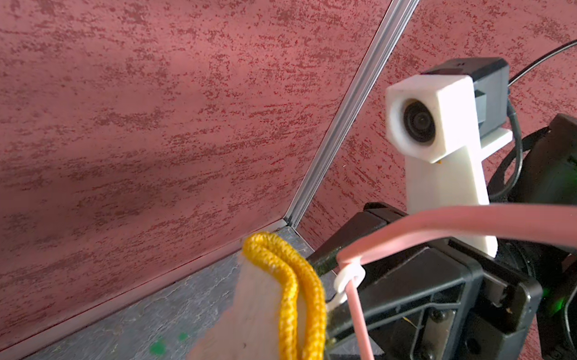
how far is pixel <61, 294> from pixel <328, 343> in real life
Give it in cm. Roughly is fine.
46cm or so.
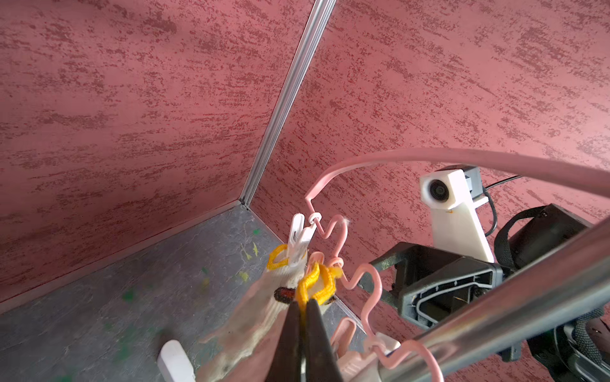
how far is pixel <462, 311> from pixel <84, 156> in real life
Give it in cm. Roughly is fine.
48cm or so.
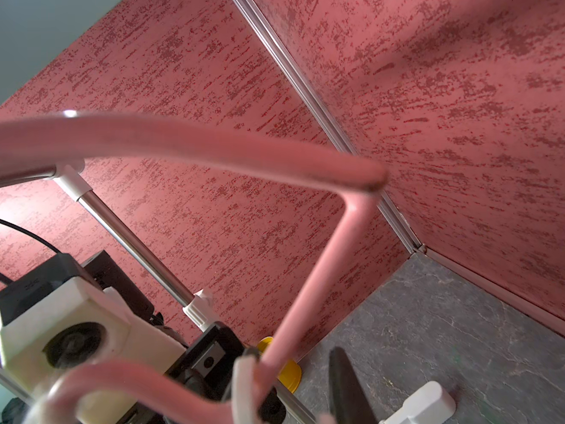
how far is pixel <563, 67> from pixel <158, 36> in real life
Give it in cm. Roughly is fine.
77cm or so.
